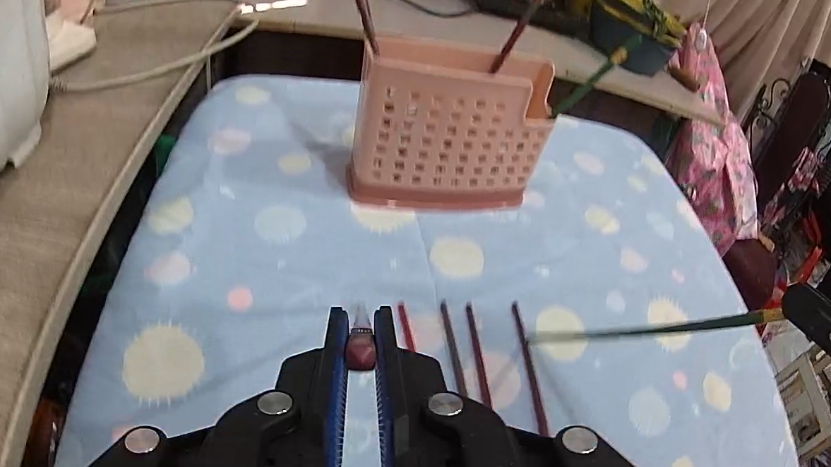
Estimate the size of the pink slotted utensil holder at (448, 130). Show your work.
Actual size ≈ 15.5 cm
Edge pixels: (442, 209), (464, 48)
Apparent size = √((464 - 442)² + (209 - 48)²) = 162 px
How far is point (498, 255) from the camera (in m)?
0.383
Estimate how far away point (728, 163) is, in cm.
83.3
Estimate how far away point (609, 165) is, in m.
0.529
